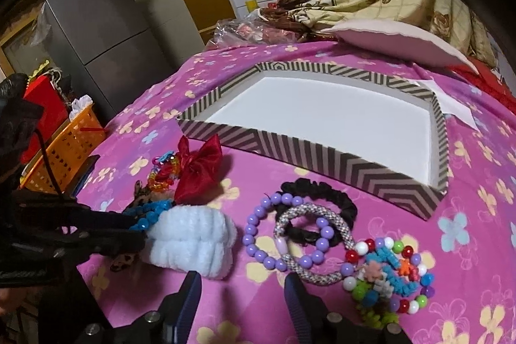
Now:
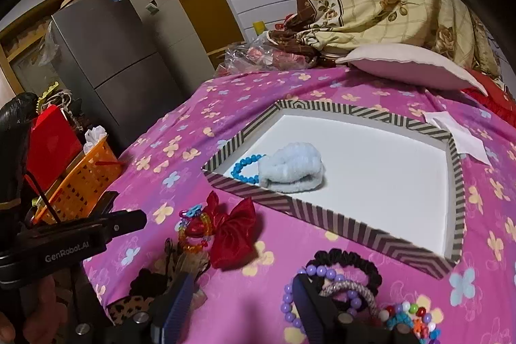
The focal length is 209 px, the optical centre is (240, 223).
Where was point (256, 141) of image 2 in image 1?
[234, 98]
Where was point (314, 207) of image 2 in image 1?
[279, 136]
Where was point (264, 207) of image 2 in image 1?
[234, 149]
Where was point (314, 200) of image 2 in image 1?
hidden
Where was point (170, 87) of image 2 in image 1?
[160, 63]
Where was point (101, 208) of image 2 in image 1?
[83, 172]
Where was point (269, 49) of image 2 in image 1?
[259, 25]
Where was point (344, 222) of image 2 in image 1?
[311, 149]
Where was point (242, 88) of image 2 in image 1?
[228, 59]
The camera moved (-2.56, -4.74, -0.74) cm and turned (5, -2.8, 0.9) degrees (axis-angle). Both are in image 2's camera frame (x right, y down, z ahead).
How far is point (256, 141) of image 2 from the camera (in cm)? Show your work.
Same point in image 1: (234, 98)
Lens distortion: too large to triangulate
Estimated depth ≈ 34.9 cm
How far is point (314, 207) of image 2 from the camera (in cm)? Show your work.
Same point in image 1: (279, 136)
Lens distortion: too large to triangulate
Estimated depth ≈ 18.5 cm
